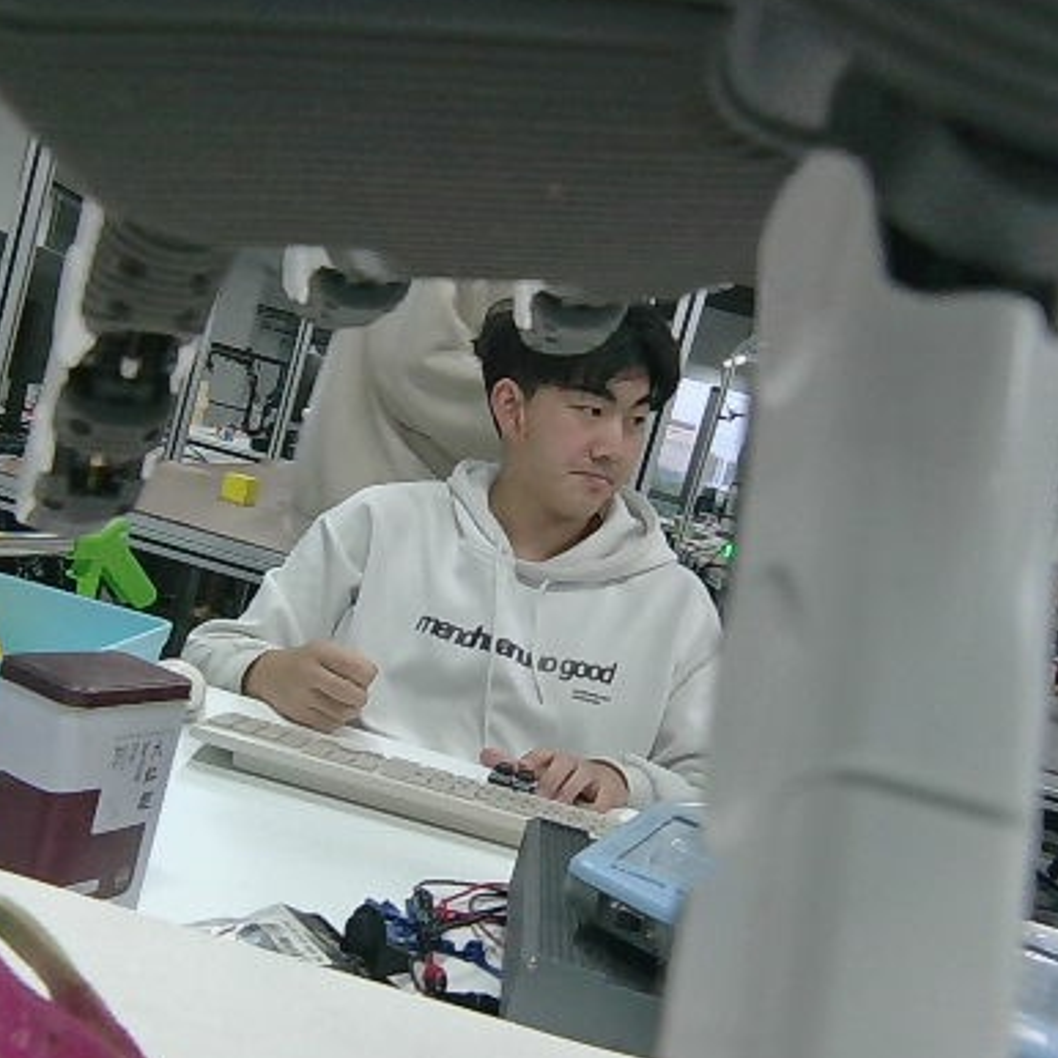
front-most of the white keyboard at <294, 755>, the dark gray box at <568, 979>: the dark gray box
